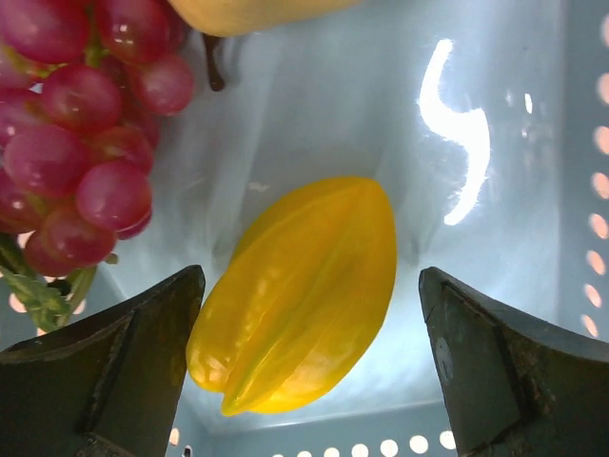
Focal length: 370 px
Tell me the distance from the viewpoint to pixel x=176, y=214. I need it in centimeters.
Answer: 15.0 cm
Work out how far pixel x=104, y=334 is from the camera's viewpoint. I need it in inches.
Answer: 3.3 in
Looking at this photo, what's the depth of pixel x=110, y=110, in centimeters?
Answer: 9.8 cm
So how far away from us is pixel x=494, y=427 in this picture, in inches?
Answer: 3.5 in
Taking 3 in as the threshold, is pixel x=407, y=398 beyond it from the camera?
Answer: yes
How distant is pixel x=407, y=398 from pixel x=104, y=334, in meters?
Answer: 0.160 m
